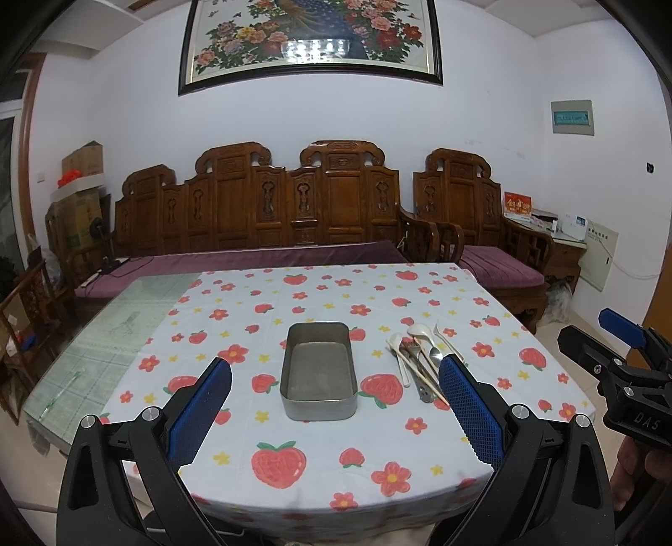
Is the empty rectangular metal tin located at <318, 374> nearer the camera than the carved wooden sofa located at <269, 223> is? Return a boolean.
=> True
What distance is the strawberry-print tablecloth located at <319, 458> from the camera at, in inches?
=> 12.4 in
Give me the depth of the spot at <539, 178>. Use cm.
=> 150.0 cm
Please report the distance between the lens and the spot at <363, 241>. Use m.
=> 1.569 m
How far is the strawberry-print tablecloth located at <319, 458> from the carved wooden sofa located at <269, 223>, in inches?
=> 55.5 in
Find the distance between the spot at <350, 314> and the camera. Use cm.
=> 66.5 cm
